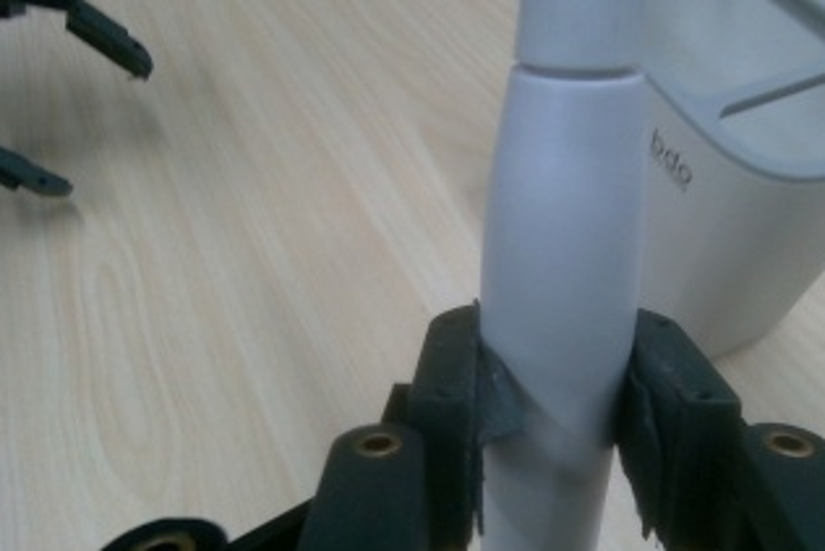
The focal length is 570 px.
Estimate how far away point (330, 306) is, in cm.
26.0
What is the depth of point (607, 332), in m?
0.083
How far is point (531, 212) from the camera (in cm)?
7.7
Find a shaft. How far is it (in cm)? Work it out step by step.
Position in the image: (557, 301)
Endpoints: (481, 307), (635, 318)
Span in the image = √((635 − 481)² + (318 − 307)²) = 154 px
Actual span ≈ 2.3 cm
Distance = focal length × actual span ÷ span in the image = 570 × 2.3 ÷ 154 = 8.5 cm
